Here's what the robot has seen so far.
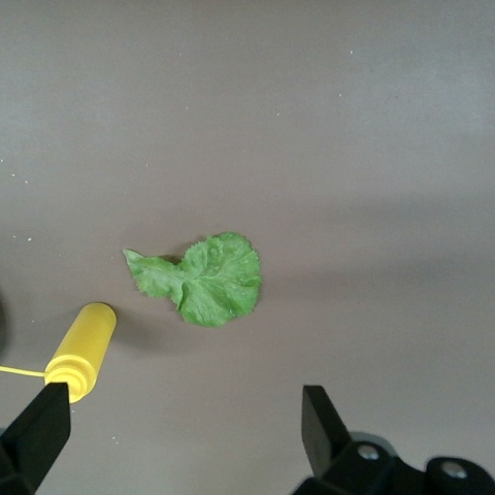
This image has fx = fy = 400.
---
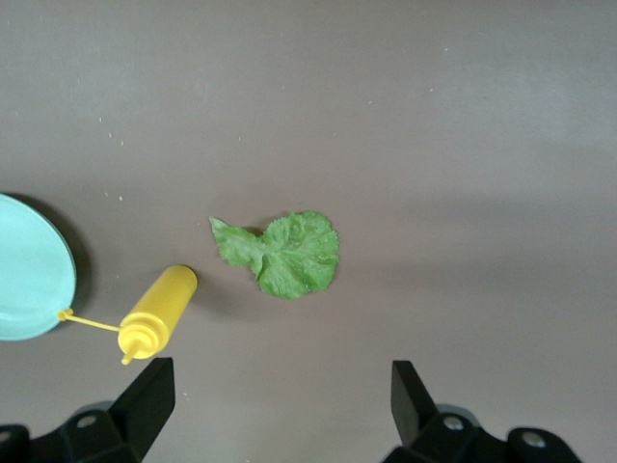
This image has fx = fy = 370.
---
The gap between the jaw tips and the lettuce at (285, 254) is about 31.2 cm.
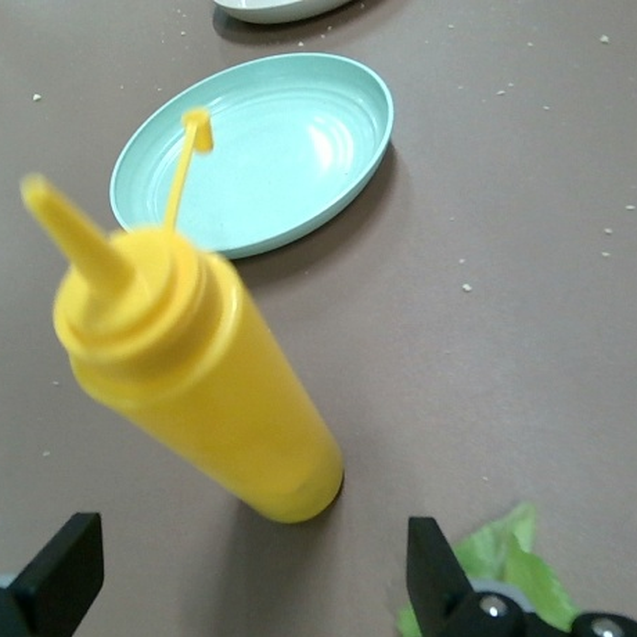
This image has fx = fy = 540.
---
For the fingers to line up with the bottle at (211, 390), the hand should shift 1.0 cm left.
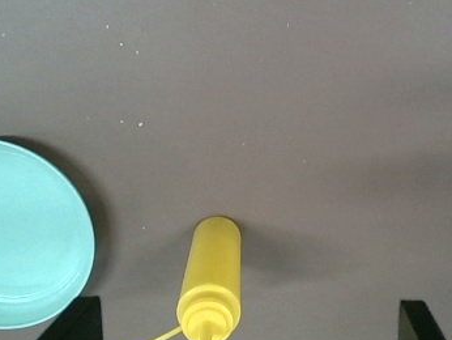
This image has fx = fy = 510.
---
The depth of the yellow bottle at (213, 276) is 38.3 cm.
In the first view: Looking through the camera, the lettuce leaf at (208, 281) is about 48.5 cm away.
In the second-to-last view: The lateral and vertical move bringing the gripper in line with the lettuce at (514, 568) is 9.0 cm right and 2.8 cm down.
